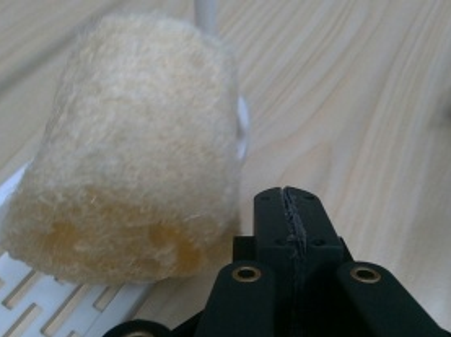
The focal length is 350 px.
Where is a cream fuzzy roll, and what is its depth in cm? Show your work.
Location: (121, 217)
Opposite edges: (47, 130), (239, 180)
Size in pixels = √((239 - 47)² + (180 - 130)²) = 198 px
Actual size ≈ 5.4 cm
Depth = focal length · actual size / size in pixels = 350 · 5.4 / 198 = 9.5 cm
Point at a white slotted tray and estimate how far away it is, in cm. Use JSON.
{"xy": [7, 326], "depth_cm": 12.2}
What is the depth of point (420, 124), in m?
0.19
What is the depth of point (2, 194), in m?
0.13
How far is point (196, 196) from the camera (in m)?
0.10
